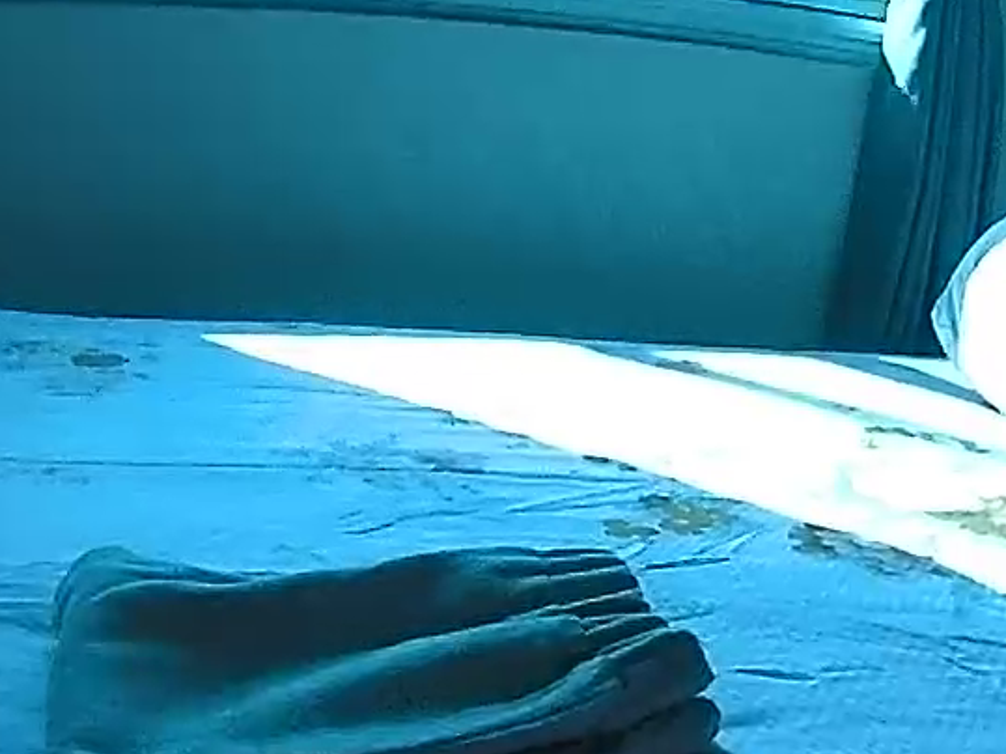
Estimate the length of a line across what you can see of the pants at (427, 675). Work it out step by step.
Actual span: about 28.9 cm
Edges: (45, 730), (695, 638)
Span in the image = sqrt((695 - 45)^2 + (730 - 638)^2) = 656 px
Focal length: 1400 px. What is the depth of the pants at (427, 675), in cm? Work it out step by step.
Depth = focal length * actual span / span in the image = 1400 * 28.9 / 656 = 61.7 cm
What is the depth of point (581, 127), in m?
2.005
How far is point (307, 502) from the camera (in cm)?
95.4
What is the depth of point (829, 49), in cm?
203.8
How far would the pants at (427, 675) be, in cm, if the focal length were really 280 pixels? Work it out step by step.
Depth = focal length * actual span / span in the image = 280 * 28.9 / 656 = 12.3 cm
